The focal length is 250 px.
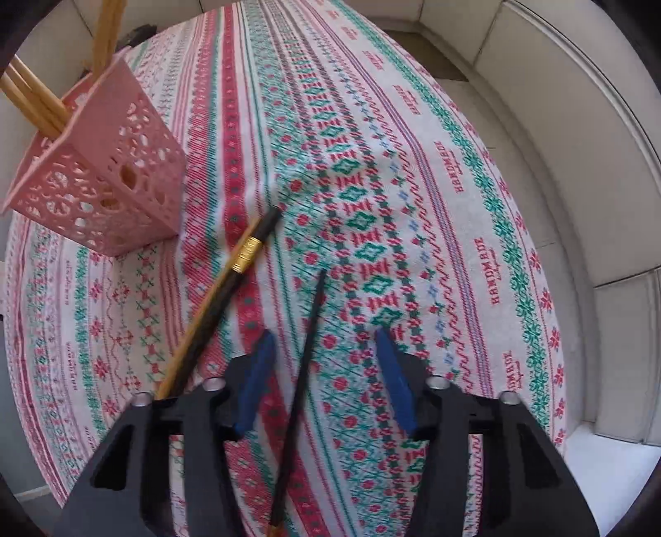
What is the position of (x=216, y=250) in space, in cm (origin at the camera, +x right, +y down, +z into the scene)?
(-6.2, -1.3, 13.6)

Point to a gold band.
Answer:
(243, 255)

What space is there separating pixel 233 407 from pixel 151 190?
0.368ft

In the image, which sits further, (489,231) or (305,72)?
(305,72)

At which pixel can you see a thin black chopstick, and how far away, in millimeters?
(303, 367), 121 millimeters

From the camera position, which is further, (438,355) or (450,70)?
(450,70)

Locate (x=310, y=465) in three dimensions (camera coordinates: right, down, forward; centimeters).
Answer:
(-0.9, 10.3, 10.8)

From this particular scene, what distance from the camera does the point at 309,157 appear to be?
14.8 cm

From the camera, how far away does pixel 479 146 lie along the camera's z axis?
15.5cm

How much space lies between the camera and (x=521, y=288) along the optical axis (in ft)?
0.417

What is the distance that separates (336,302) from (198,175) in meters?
0.125

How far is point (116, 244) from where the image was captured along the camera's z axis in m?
0.122

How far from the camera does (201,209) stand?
0.470 ft

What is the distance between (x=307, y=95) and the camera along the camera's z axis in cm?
16.5

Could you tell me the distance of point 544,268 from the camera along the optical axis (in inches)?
18.10

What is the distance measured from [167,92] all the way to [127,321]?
0.227 metres

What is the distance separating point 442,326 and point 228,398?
0.109m

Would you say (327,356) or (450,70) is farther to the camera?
(450,70)

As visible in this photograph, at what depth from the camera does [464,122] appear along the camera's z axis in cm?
16.1
